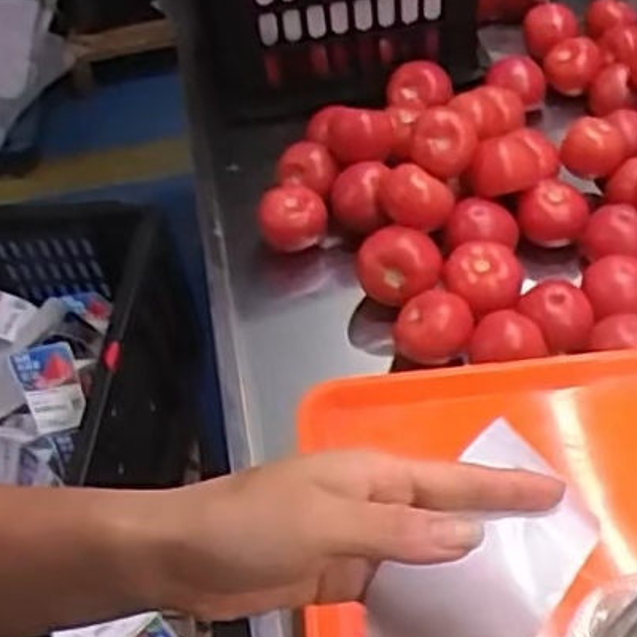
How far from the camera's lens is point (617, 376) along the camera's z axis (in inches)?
26.58

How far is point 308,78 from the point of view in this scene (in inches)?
40.71

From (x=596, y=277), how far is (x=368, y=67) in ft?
1.370

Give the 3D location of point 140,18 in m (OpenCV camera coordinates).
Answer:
(-0.378, -0.641, 2.068)

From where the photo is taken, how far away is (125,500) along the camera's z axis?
37.2 cm

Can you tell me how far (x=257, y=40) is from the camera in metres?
1.025

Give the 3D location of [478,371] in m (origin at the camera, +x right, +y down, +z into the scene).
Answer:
(0.115, 0.038, 0.693)

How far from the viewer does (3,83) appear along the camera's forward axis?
1.996 meters

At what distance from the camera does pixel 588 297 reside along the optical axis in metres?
0.848

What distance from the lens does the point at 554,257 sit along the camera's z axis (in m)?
0.924

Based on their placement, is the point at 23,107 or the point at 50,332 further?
the point at 23,107

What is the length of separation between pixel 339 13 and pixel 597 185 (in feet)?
1.074

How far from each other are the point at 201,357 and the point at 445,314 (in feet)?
0.772

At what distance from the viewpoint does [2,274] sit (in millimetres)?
977

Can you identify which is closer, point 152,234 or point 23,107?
point 152,234

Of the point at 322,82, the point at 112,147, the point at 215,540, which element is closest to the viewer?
the point at 215,540

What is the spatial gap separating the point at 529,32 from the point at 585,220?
1.062 feet

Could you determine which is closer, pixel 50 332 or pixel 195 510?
pixel 195 510

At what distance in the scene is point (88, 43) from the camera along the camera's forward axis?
2.054 metres

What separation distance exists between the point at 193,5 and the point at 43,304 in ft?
1.233

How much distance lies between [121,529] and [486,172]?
2.049ft

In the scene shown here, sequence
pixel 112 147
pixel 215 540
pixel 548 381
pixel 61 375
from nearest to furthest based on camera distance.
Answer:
pixel 215 540
pixel 548 381
pixel 61 375
pixel 112 147

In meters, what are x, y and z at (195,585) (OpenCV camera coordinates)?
(-0.043, 0.094, 0.351)
